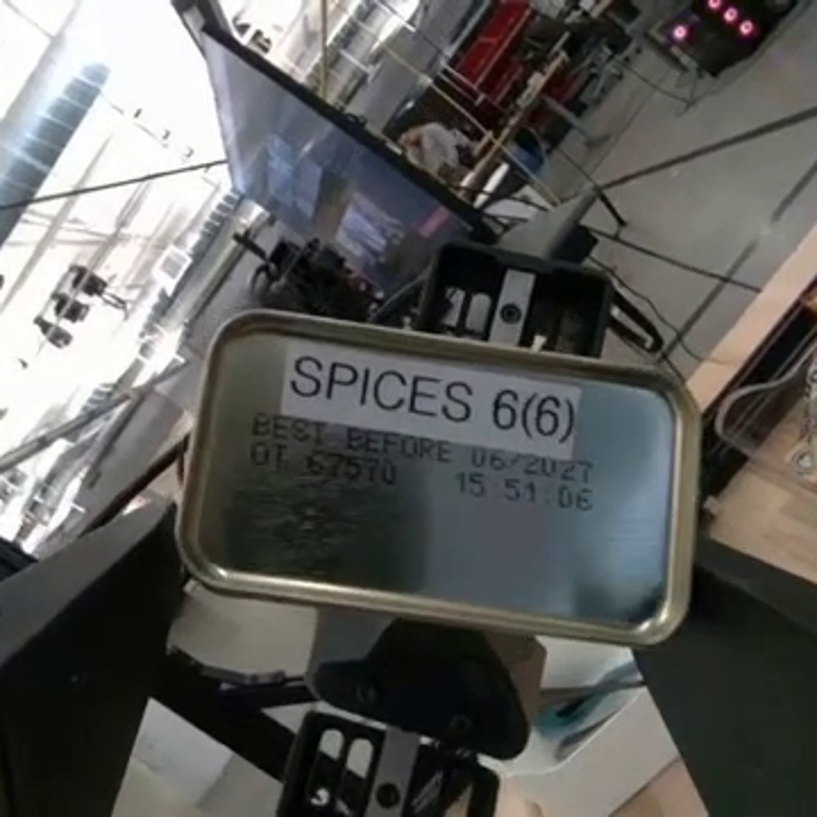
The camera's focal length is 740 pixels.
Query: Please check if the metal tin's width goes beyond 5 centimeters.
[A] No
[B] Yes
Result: A
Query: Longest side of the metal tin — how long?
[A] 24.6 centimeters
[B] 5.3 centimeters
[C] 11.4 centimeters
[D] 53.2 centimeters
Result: B
